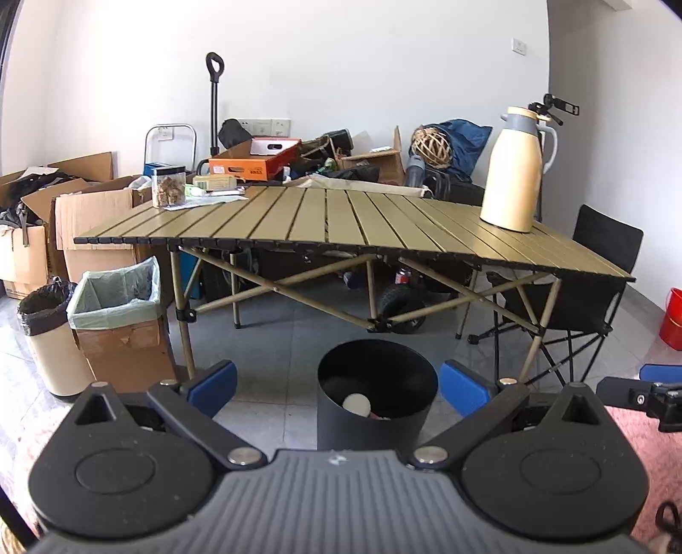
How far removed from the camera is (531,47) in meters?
1.185

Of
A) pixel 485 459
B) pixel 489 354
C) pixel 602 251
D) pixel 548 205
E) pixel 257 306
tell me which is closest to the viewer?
pixel 485 459

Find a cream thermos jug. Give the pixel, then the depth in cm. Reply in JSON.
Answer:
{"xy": [512, 171], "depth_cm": 65.1}

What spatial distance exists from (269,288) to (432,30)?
1.522 m

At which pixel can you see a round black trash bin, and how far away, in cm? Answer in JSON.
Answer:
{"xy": [377, 426], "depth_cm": 45.8}

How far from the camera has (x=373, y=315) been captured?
64.6 cm

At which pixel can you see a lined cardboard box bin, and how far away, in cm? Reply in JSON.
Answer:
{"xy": [119, 324], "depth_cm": 53.4}

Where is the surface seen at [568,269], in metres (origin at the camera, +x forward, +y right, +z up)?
(0.487, 0.430, 0.030)

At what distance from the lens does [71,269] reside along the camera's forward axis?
92.8 centimetres

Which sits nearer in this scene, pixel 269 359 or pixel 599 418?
pixel 599 418

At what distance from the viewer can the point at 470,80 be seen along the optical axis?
1279mm

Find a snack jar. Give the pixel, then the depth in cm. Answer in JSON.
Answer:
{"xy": [169, 192], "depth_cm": 64.0}

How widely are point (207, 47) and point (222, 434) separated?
5.646 ft

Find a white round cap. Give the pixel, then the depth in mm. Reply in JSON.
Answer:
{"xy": [357, 403], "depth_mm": 656}

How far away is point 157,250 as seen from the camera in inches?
40.35

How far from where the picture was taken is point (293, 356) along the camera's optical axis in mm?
1002

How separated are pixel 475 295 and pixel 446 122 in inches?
42.02

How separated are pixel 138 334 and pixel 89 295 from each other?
23.1 centimetres

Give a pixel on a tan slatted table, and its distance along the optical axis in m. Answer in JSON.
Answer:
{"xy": [341, 222], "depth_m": 0.588}

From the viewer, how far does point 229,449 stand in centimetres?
6.0

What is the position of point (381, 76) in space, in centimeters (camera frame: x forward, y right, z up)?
(127.1, 19.7, 99.2)

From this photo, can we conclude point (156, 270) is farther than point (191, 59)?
No

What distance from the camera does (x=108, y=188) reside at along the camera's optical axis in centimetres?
112.2
